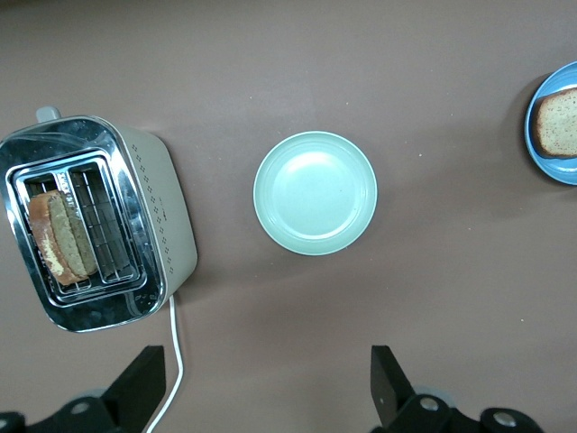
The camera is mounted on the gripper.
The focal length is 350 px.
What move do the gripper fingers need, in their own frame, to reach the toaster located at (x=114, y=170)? 7.5 inches to the left, 3.8 inches up, 9.4 inches forward
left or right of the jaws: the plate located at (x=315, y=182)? Right
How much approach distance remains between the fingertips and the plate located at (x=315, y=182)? 16.5 inches
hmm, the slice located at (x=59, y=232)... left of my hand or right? Left
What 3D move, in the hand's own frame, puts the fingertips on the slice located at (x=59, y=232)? 9.3 inches to the left, 1.3 inches up, 8.1 inches forward
